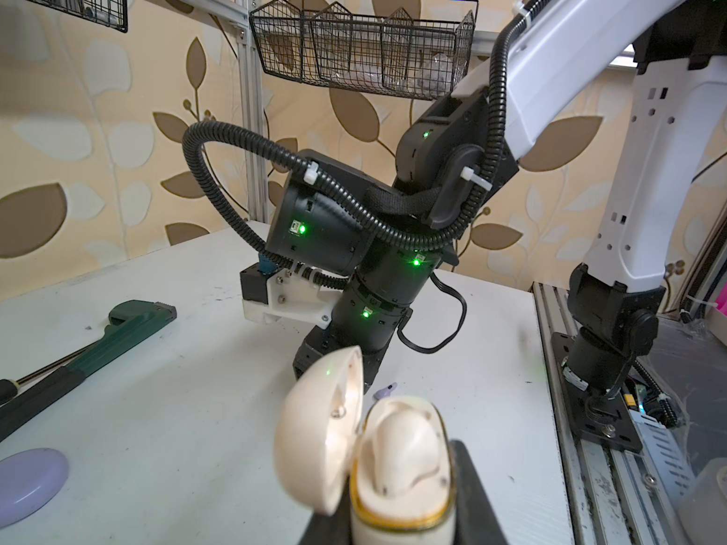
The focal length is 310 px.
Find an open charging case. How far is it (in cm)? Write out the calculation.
Pixel: (325, 427)
Endpoints: (293, 388), (453, 535)
Size in the image = √((453 - 293)² + (535 - 388)²) = 217 px
Real size ≈ 4.5 cm
Distance from the camera = focal length · real size / size in the image = 310 · 4.5 / 217 = 6.4 cm
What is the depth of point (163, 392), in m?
0.321
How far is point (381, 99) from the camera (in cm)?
68.0
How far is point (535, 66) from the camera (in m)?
0.199
